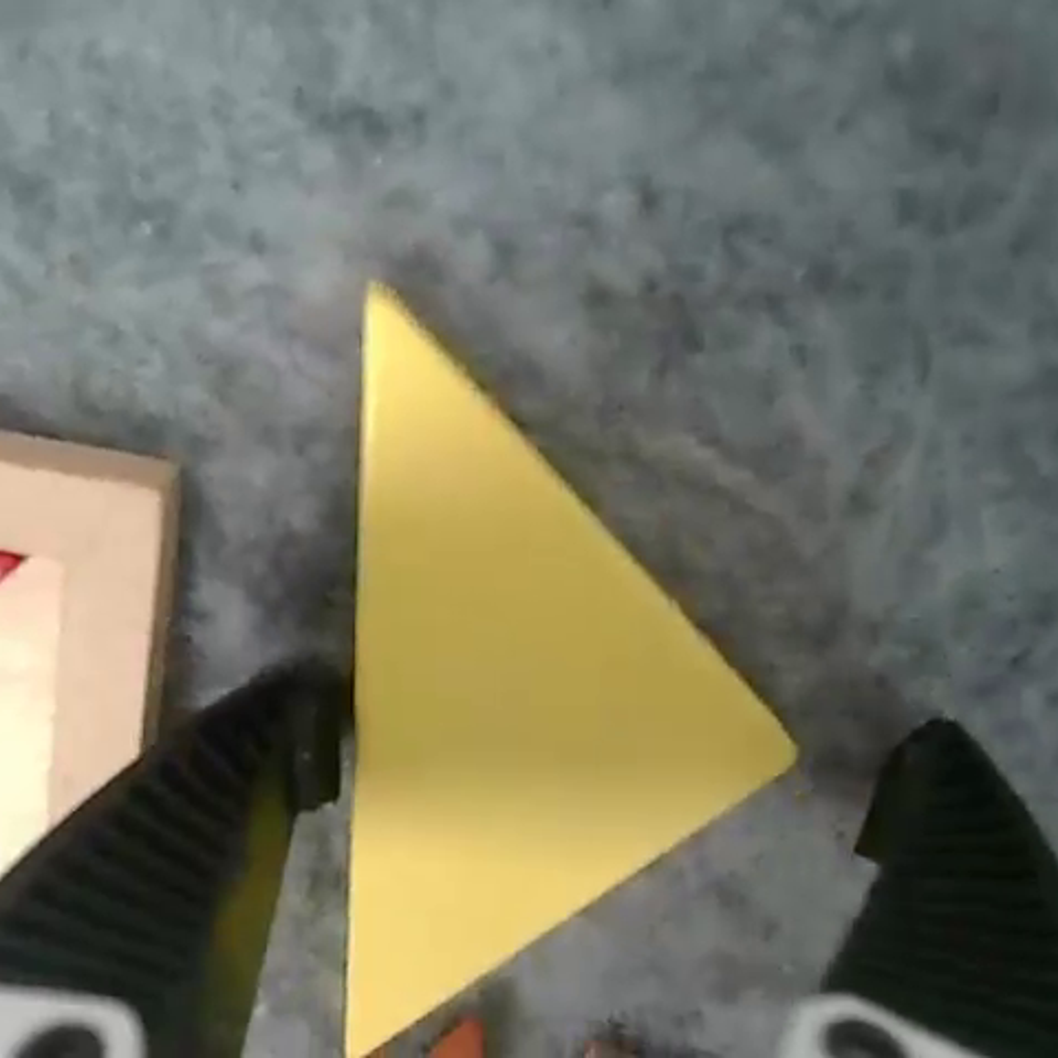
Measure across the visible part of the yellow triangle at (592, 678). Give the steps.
Real size ≈ 4.1 cm
Opposite edges: (355, 672), (741, 682)
Size in pixels = √((741 − 355)² + (682 − 672)²) = 386 px
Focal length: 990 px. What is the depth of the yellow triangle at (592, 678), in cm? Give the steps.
Distance from the camera = focal length × real size ÷ size in pixels = 990 × 4.1 ÷ 386 = 10.5 cm
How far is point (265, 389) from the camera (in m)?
0.102
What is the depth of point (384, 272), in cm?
9.8
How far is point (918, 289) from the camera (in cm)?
9.8
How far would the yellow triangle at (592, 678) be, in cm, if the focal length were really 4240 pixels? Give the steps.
Distance from the camera = focal length × real size ÷ size in pixels = 4240 × 4.1 ÷ 386 = 45.0 cm
